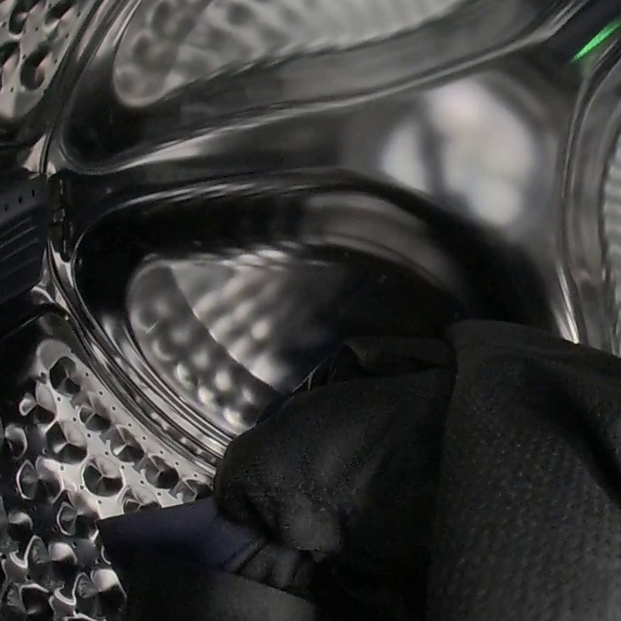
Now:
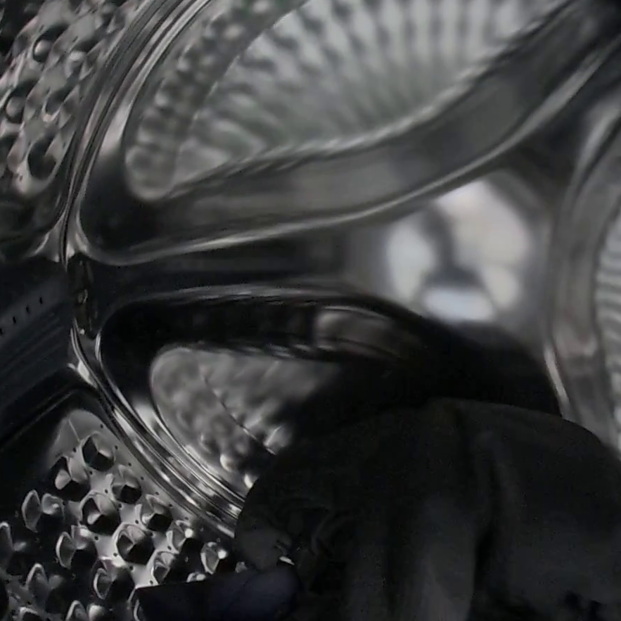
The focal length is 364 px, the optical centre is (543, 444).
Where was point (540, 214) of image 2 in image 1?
[546, 127]
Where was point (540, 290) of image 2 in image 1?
[546, 201]
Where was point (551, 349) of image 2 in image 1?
[551, 262]
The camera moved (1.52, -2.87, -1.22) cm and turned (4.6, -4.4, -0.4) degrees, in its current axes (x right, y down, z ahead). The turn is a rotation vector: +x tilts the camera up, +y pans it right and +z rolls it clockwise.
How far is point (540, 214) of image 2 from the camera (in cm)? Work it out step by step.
Same point in image 1: (546, 127)
Lens distortion: too large to triangulate
Depth by eye ≈ 16.1 cm
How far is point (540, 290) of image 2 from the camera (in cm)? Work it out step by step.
Same point in image 1: (546, 201)
Lens distortion: too large to triangulate
Depth by eye ≈ 18.3 cm
